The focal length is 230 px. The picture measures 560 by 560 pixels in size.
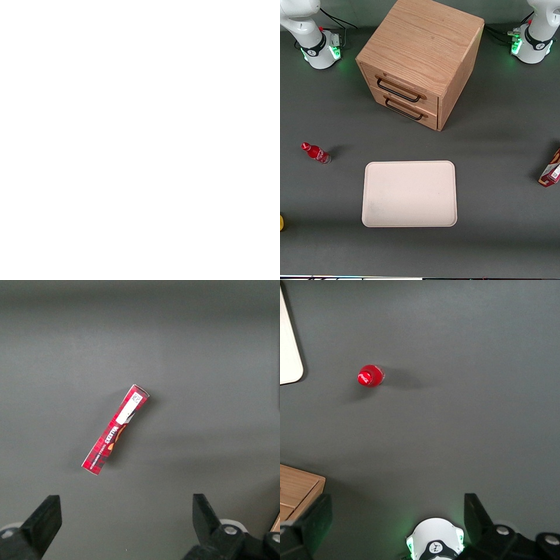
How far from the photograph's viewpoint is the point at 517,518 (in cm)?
76.3

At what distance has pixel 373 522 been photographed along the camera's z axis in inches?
28.52

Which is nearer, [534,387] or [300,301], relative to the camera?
[300,301]

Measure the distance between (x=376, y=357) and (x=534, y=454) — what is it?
561 millimetres

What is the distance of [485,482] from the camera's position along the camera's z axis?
72.2 centimetres

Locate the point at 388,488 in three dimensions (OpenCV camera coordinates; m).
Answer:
(-0.098, 0.215, 0.700)

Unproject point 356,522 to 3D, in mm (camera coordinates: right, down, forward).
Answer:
(-206, 334, 719)

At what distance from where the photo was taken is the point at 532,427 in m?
0.690

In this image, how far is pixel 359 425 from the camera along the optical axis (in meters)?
0.645

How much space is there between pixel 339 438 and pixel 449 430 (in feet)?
1.068

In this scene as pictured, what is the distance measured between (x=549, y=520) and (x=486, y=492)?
9.96 inches

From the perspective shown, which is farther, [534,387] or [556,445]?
[556,445]

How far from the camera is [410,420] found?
2.147ft

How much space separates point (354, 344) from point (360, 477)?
0.389 m

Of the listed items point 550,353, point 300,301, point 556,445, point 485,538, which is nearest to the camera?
point 485,538

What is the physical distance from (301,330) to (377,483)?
0.483 meters

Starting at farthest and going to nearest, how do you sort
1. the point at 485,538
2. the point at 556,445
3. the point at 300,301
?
1. the point at 556,445
2. the point at 300,301
3. the point at 485,538

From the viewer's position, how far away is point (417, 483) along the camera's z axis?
704 mm

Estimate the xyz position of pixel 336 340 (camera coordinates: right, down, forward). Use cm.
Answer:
(-22.3, -21.1, 58.7)

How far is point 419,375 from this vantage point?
2.056 feet

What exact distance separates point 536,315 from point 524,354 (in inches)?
4.10

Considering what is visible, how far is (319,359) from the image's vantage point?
1.947ft

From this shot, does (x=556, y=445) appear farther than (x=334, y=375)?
Yes
